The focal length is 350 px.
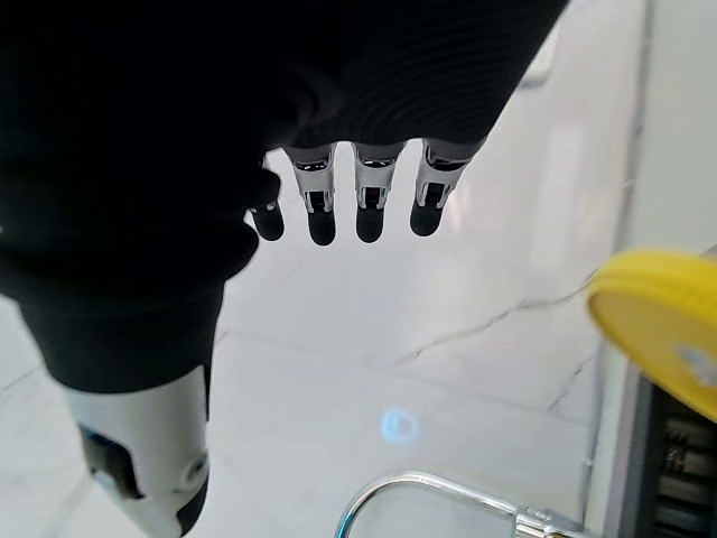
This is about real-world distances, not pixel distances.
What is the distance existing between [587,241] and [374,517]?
56.0 cm

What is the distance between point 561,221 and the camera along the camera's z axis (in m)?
0.569

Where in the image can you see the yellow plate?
(662,326)

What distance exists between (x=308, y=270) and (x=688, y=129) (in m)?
0.604

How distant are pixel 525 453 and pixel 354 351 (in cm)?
30.9

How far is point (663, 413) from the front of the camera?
1.156 ft

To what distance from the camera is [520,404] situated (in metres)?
0.545

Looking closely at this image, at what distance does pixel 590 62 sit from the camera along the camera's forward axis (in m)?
0.593

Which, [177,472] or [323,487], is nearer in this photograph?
[177,472]

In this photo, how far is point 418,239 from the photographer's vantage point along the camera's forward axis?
0.652 meters

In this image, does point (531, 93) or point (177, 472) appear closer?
point (177, 472)

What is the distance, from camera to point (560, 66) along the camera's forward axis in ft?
2.002

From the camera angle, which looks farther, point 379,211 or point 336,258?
point 336,258

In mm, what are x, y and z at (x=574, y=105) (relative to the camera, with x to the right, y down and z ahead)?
(391, -304, 592)

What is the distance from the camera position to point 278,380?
2.314 feet

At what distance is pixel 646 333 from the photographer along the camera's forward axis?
278mm

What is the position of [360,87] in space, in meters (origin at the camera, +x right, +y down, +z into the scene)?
(0.004, -0.037, 0.066)

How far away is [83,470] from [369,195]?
99.1 cm
